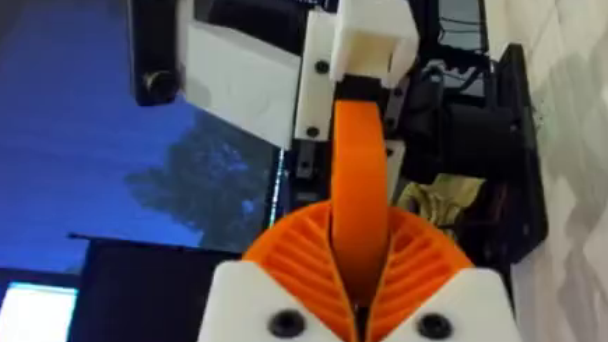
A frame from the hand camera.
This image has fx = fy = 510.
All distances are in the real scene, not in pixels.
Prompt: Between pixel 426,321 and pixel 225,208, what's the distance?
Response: 2312mm.

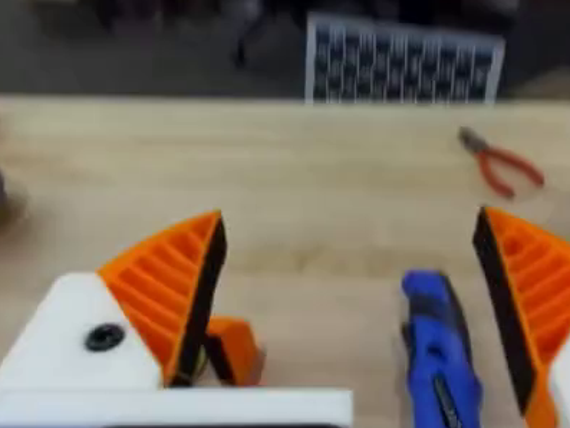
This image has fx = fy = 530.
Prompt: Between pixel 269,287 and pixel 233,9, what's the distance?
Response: 3232mm.

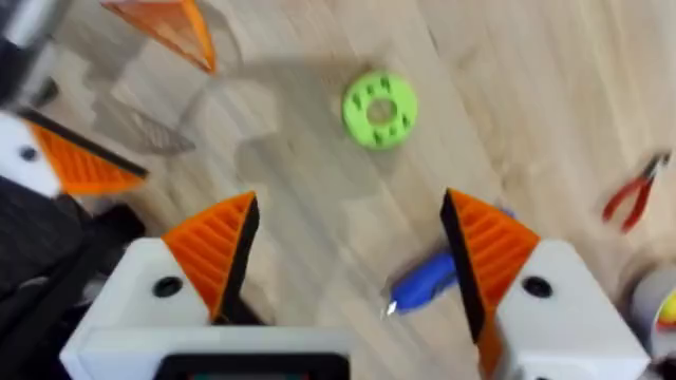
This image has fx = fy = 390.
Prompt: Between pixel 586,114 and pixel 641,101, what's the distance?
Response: 86mm.

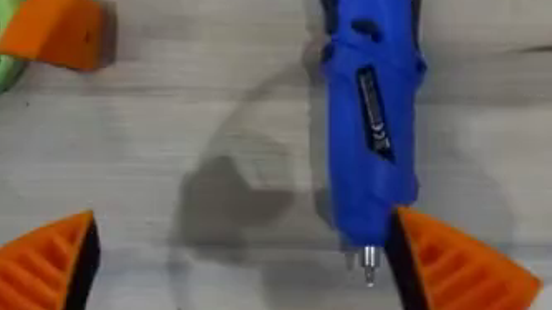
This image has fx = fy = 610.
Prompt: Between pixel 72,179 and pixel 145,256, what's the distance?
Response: 65mm.

